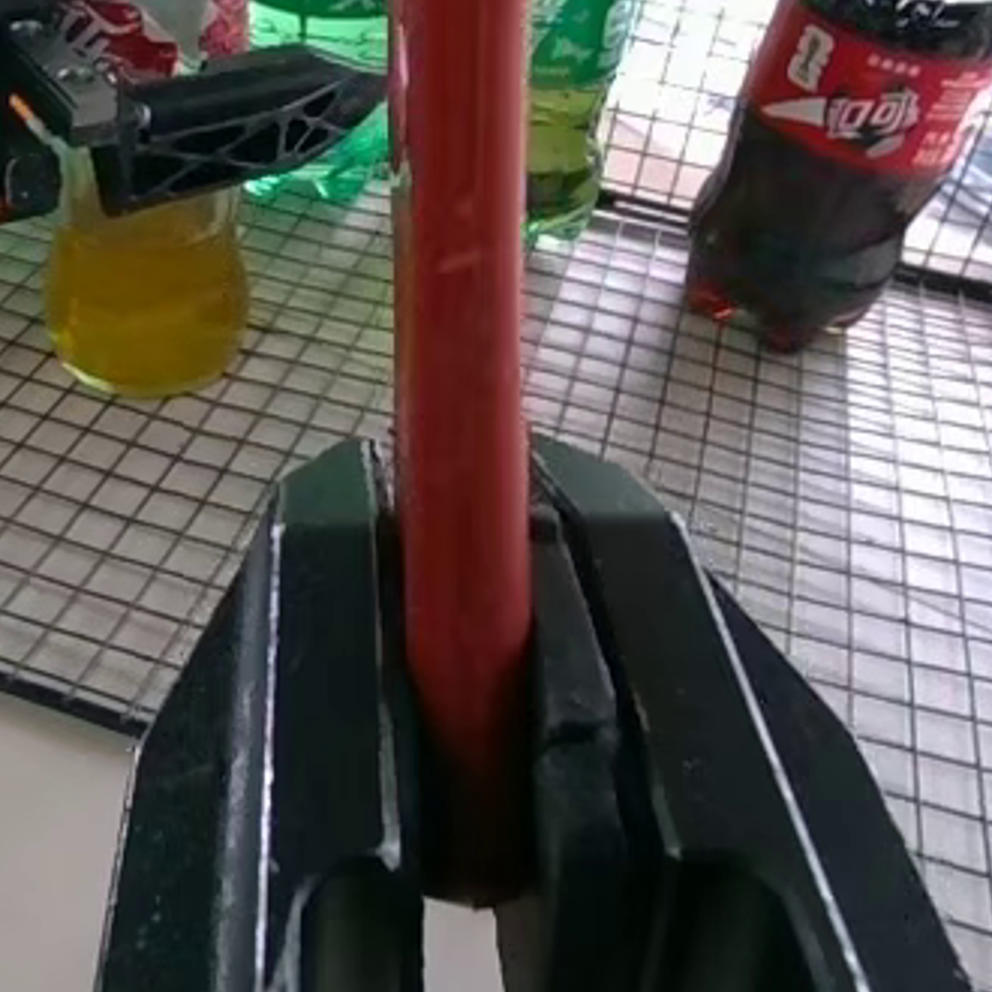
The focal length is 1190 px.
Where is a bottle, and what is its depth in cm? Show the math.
Pixel: (891, 34)
Edges: (780, 5), (984, 102)
Span in pixels = √((984 − 780)² + (102 − 5)²) = 226 px
Physical span ≈ 5.6 cm
Depth = focal length × physical span / span in pixels = 1190 × 5.6 / 226 = 29.5 cm
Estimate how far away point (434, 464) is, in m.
0.063
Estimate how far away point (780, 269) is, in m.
0.334
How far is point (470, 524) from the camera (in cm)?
6.3
